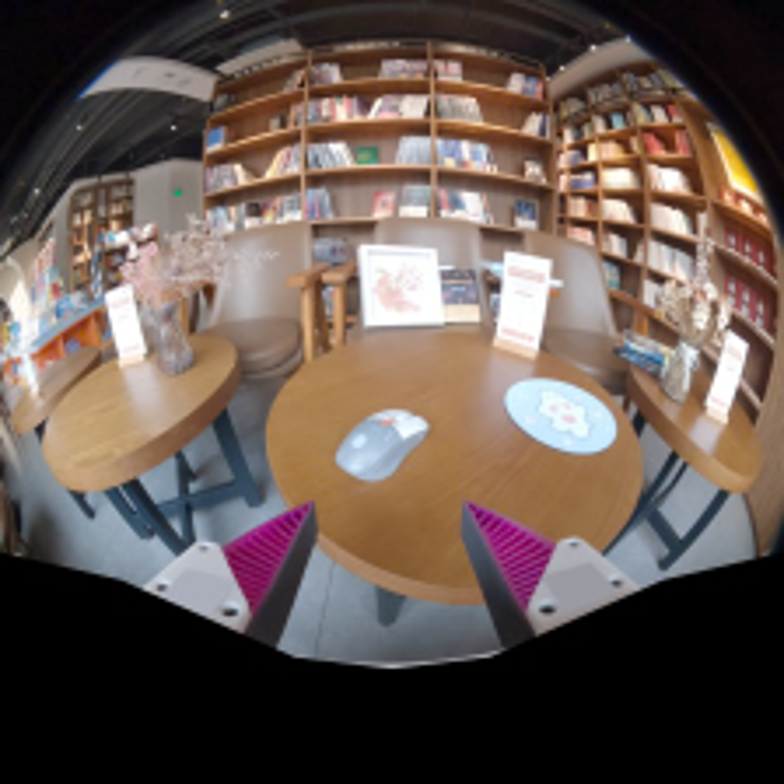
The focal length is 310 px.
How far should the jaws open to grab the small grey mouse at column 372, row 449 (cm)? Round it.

That'd be about 6 cm.

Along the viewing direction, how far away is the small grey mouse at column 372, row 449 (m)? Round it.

It's 0.33 m away.

